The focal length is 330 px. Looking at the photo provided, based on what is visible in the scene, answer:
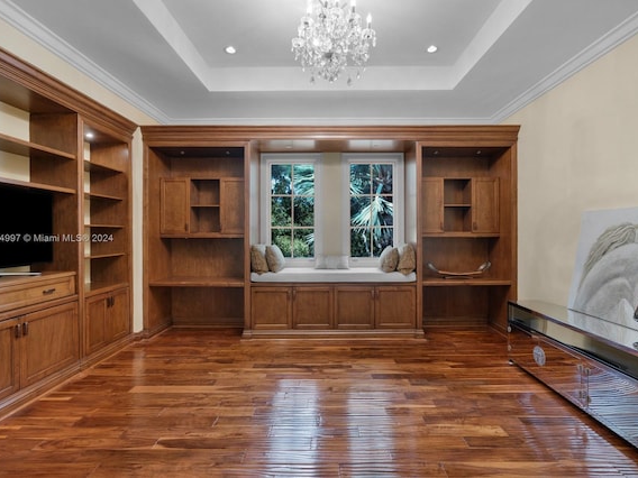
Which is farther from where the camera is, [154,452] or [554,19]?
[554,19]

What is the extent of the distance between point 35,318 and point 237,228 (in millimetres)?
2200

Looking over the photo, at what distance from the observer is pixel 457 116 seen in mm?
4325

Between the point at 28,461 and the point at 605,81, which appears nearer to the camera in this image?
the point at 28,461

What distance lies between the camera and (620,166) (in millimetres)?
2459

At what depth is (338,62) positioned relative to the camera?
255 cm

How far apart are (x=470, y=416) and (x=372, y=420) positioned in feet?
2.19

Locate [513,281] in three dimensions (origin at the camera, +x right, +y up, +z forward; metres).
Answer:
(2.33, -0.50, 3.86)

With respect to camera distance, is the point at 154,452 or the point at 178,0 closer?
the point at 154,452

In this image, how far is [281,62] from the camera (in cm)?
362

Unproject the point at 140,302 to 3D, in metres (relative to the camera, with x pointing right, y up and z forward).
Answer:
(-2.10, -0.75, 3.97)

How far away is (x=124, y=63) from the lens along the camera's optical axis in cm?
316

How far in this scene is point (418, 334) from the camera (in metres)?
3.86

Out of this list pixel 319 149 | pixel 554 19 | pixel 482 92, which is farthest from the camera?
pixel 319 149

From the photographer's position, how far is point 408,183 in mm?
4366

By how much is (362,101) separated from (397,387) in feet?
10.3

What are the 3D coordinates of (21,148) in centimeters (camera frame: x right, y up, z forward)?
(-230, 70, 263)

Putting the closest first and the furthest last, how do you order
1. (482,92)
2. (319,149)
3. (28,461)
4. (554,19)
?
(28,461) → (554,19) → (482,92) → (319,149)

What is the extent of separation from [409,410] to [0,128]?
12.3ft

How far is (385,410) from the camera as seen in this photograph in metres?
2.29

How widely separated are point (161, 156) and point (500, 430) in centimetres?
448

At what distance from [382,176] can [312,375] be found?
2888mm

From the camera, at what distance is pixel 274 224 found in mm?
4714
